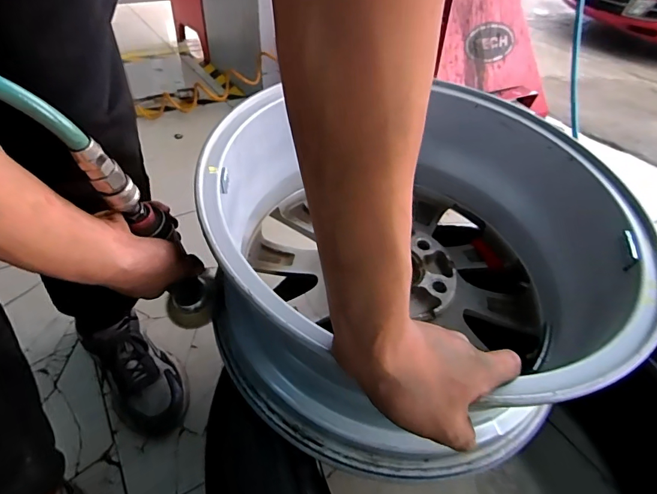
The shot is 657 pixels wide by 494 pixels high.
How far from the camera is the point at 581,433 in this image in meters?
0.674

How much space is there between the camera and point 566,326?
1.545 ft

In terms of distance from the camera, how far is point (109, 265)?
311 millimetres

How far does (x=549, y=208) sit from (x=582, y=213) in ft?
0.181

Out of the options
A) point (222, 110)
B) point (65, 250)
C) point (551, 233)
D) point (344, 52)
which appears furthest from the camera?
point (222, 110)

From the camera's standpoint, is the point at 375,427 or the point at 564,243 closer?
the point at 375,427

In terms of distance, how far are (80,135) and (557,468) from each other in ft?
2.522

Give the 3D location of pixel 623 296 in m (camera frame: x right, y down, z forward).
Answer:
(0.277, 0.047, 0.395)

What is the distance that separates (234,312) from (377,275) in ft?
0.981

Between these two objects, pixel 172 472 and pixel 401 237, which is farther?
pixel 172 472

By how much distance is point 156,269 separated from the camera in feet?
1.140

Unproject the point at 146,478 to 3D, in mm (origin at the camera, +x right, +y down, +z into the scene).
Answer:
(-257, 327, 601)

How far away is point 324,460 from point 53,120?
0.383 meters

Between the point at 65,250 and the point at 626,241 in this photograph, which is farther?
the point at 626,241

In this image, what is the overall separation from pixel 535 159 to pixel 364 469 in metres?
0.439

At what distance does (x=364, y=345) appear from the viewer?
0.247 metres

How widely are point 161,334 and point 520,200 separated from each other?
0.666 m

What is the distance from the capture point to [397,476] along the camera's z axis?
429 mm

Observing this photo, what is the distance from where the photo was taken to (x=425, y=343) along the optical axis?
0.867 feet

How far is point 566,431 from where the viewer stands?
69.5cm

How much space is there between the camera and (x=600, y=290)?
0.445 meters

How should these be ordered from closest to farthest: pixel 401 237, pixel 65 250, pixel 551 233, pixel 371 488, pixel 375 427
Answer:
pixel 401 237 → pixel 65 250 → pixel 375 427 → pixel 551 233 → pixel 371 488

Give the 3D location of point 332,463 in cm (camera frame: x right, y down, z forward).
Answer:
(0.4, 21.9, 43.1)
